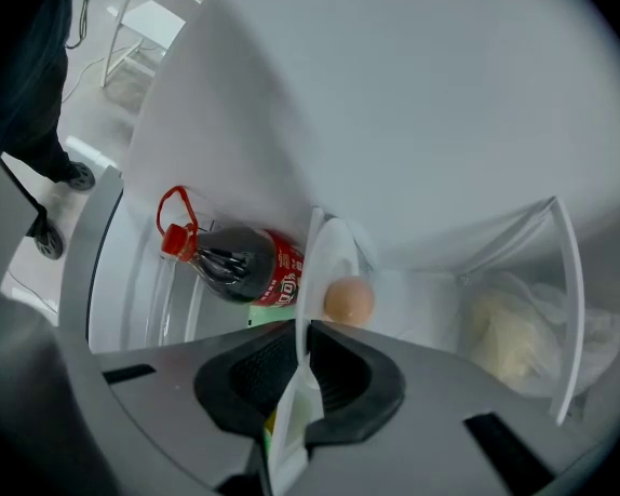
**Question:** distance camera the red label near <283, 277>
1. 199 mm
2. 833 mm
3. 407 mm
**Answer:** 1. 199 mm

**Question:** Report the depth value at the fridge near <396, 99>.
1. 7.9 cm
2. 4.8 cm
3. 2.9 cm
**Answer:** 2. 4.8 cm

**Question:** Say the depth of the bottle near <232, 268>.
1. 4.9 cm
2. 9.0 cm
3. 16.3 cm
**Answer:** 3. 16.3 cm

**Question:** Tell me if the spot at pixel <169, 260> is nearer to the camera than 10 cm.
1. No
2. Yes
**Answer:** 1. No

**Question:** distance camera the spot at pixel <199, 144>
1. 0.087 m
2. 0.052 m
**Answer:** 1. 0.087 m

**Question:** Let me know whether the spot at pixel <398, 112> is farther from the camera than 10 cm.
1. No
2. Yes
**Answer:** 1. No

